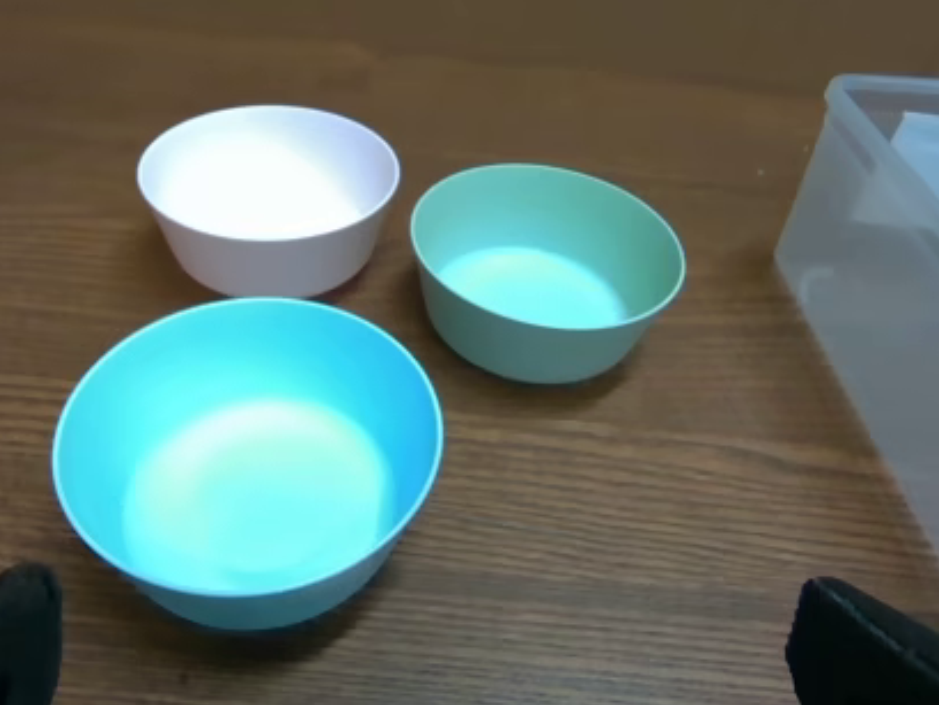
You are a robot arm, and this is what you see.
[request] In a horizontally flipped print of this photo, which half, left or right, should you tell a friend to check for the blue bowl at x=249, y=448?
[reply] Right
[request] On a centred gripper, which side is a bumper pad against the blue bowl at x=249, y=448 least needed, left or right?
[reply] Right
